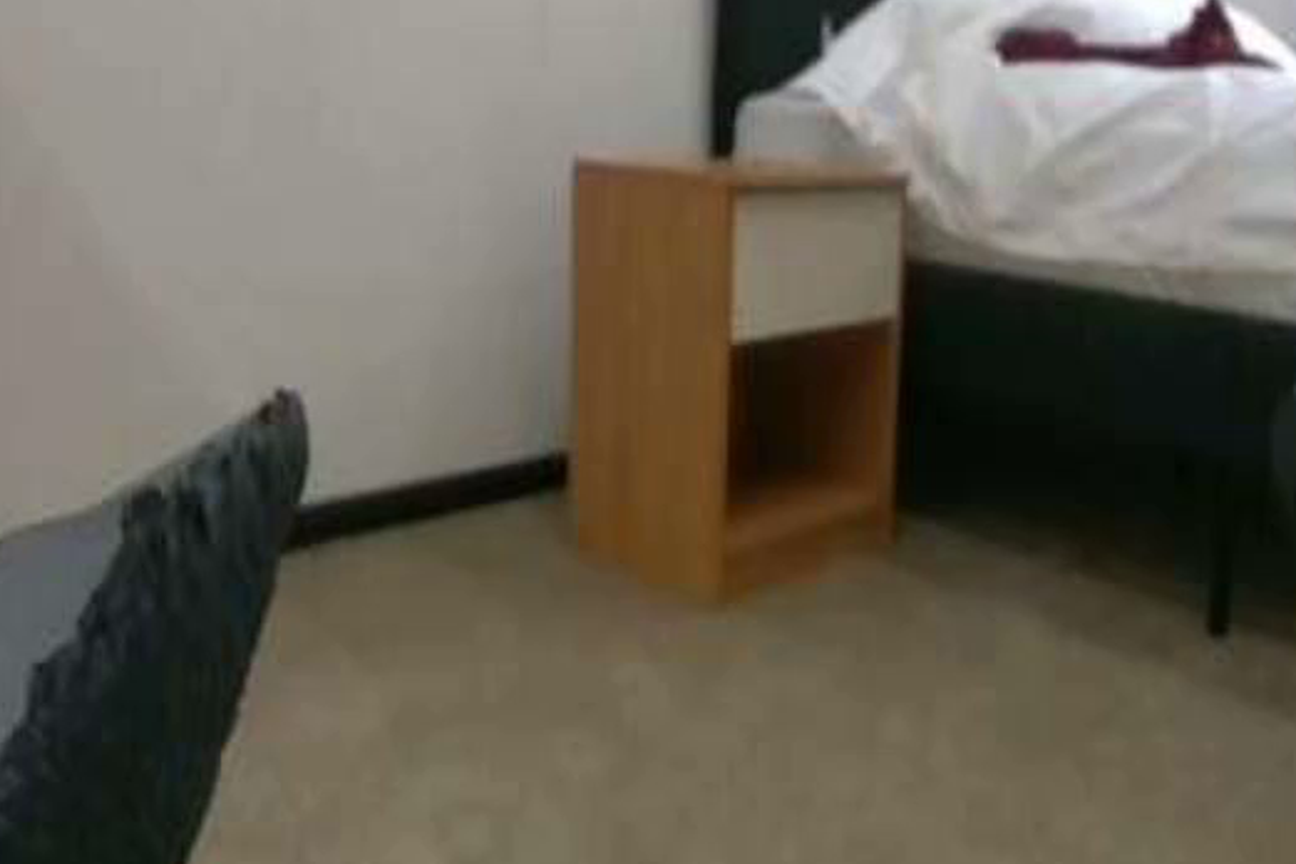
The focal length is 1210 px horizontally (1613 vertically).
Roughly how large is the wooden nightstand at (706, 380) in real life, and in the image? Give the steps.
Physical size ≈ 47.7 cm
Edge pixels: (574, 378), (894, 383)
Size in pixels = √((894 - 574)² + (383 - 378)²) = 320 px
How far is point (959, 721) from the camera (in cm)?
134.6
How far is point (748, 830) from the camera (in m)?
1.123
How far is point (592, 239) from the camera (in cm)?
168.3
